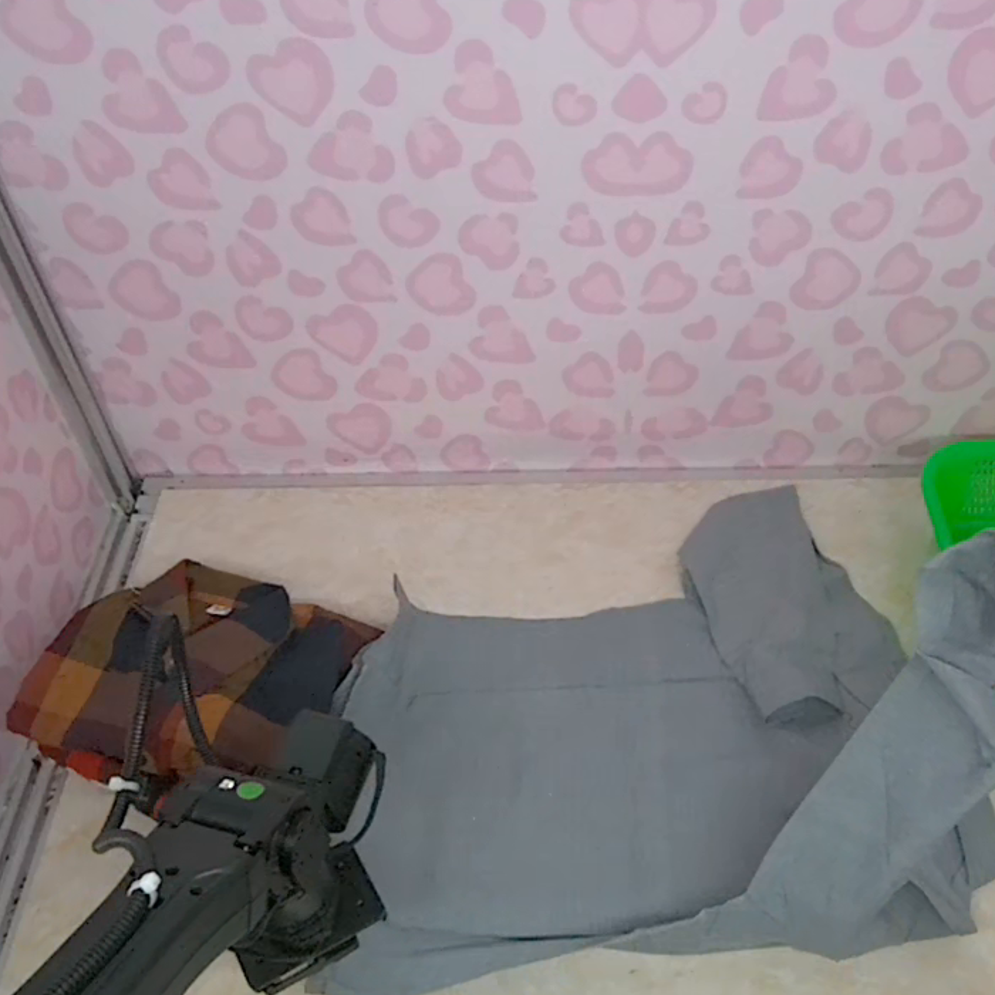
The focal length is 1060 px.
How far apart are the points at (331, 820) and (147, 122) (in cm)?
64.5
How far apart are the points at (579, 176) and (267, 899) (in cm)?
70.1
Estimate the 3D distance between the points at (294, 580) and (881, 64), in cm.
75.7
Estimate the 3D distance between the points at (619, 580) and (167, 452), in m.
0.553
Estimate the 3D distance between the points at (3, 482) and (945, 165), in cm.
95.0
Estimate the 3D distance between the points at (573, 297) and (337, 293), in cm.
23.9
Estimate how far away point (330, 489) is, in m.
1.226
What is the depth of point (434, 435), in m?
1.220
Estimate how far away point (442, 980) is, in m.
0.812
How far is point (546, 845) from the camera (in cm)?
93.6
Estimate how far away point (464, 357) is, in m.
1.137
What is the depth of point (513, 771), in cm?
98.8
